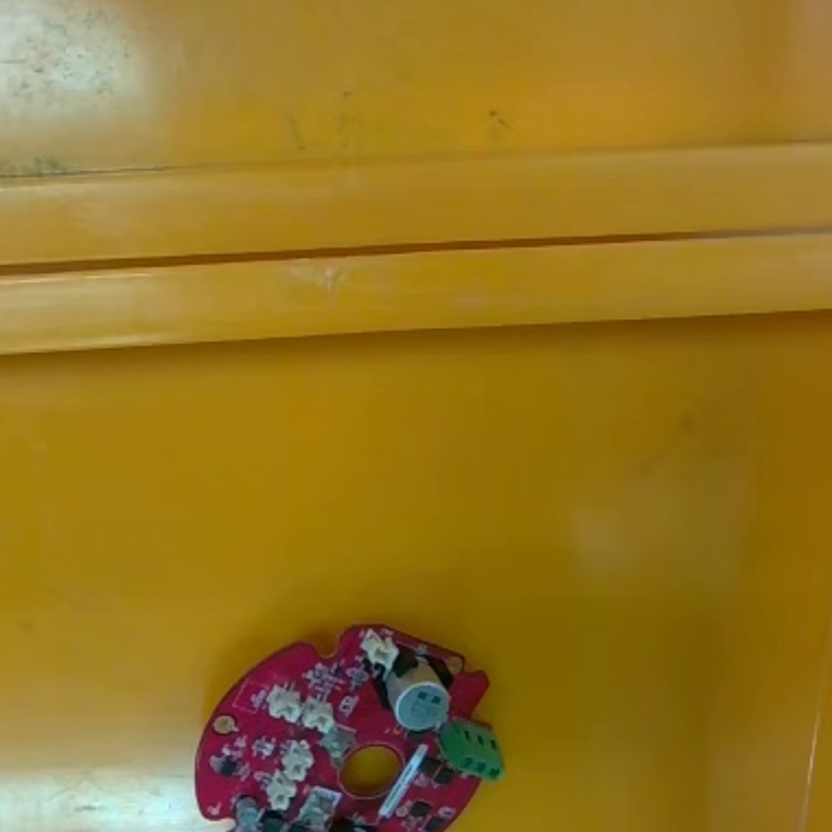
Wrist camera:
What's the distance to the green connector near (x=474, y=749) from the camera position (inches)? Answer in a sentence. The camera depth at the green connector near (x=474, y=749) is 9.9 inches.
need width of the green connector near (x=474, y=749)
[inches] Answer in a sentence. A gripper closing on the green connector near (x=474, y=749) needs an opening of about 0.7 inches.
